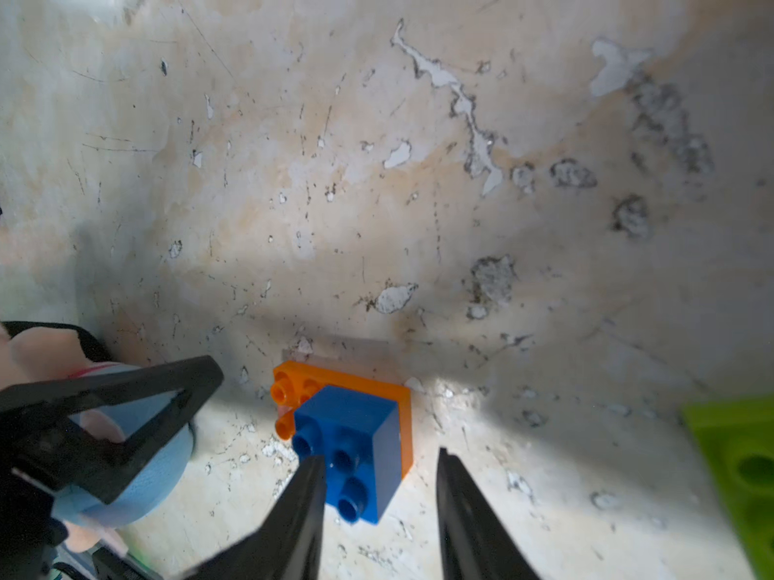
To pick up the blue brick, how wide is it across? Use cm. Return JSON. -> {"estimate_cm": 3.5}
